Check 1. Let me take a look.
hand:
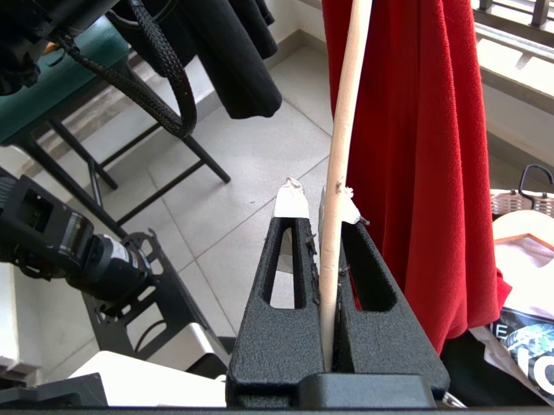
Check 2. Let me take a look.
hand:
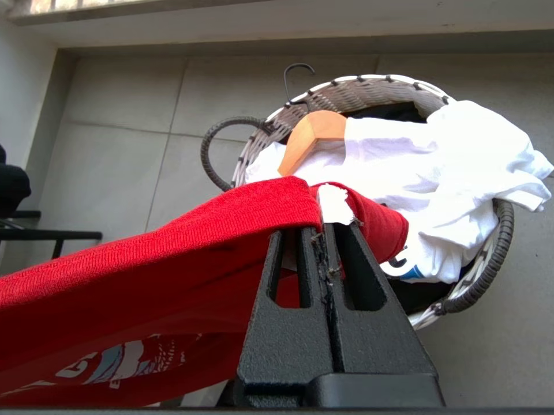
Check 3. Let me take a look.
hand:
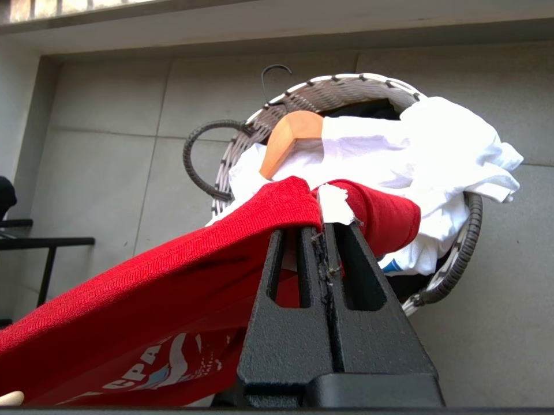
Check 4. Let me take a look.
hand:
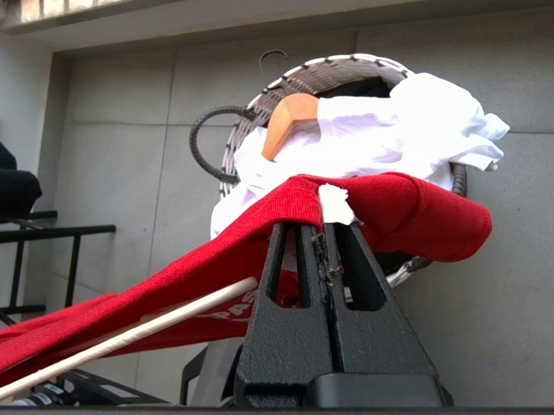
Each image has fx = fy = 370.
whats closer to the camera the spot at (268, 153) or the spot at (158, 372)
the spot at (268, 153)
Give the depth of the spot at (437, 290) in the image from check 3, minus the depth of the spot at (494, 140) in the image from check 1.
-61.3 cm
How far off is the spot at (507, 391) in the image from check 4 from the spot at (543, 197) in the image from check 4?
38.1 cm
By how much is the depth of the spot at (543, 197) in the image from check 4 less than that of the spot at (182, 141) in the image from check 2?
47.6 cm
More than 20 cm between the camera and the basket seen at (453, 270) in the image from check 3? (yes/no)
yes
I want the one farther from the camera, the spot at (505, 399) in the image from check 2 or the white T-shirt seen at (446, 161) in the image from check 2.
the spot at (505, 399) in the image from check 2
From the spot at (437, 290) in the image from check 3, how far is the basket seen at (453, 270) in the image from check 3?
3.4 cm
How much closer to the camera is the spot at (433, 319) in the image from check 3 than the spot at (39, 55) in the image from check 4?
72.2 cm
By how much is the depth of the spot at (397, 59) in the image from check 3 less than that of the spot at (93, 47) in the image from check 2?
49.6 cm
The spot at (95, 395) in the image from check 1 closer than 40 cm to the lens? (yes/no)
yes
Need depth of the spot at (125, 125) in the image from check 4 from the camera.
138.3 cm
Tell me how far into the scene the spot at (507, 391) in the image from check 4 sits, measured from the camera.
71.2 cm
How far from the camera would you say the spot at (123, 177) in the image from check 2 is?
129.3 cm
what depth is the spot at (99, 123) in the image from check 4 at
146.8 cm
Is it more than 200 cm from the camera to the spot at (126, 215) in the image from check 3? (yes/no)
no
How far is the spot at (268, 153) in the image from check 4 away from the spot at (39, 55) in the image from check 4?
136.8 cm
